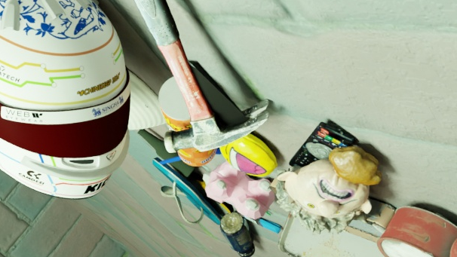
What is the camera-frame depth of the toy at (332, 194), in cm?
84.5
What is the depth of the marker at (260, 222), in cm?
133.8
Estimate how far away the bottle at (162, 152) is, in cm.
127.8
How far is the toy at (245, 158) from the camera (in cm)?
99.8
